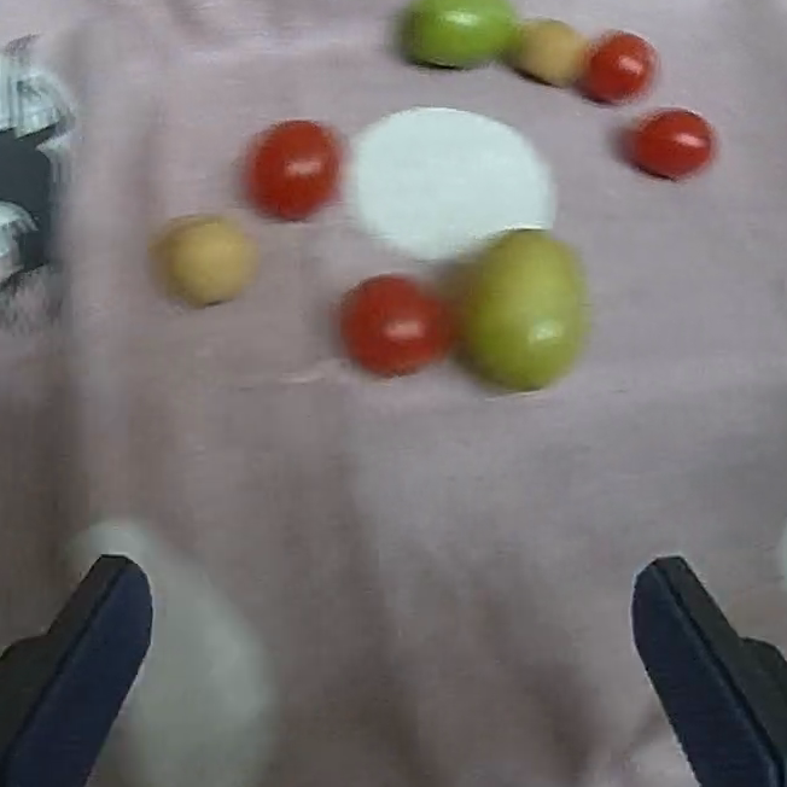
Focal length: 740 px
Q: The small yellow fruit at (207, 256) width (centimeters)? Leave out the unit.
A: 2.7
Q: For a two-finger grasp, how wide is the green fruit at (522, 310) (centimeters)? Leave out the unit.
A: 3.4
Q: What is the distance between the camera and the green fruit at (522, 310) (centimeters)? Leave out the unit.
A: 18.6
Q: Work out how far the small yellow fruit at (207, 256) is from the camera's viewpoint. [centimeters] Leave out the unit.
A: 19.8
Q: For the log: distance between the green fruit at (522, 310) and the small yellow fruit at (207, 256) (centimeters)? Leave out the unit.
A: 8.7
